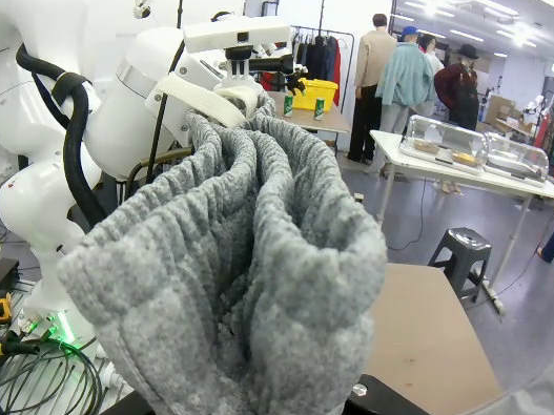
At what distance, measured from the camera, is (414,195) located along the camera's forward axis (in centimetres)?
361.9

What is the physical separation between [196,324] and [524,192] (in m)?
2.062

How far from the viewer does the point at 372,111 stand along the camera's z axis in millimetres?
4066

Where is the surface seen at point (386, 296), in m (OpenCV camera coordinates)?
(0.230, 0.186, 0.762)

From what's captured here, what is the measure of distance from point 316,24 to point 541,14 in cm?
280.6

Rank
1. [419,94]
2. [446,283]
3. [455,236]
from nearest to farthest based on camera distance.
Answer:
[446,283] < [455,236] < [419,94]

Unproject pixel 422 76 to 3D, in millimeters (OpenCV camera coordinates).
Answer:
(1447, -1320, 3464)

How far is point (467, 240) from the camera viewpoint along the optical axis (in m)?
2.050

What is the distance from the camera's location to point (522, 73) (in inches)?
188.86

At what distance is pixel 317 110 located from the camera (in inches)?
89.65

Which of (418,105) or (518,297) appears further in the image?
(418,105)

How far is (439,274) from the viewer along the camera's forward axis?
2.810 feet

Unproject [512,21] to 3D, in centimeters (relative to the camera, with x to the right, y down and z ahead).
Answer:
(335.0, -268.0, 422.3)

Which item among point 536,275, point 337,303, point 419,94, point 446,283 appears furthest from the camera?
point 419,94

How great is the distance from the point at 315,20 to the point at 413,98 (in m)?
1.676

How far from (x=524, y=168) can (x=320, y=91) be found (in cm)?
132.7

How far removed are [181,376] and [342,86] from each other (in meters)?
4.427

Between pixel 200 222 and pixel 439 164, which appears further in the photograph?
pixel 439 164

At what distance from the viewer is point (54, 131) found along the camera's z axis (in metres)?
0.543

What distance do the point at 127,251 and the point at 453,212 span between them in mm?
3742

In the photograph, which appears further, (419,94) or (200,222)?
(419,94)

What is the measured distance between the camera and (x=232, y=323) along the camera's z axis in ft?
0.272

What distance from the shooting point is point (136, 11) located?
7.053 feet
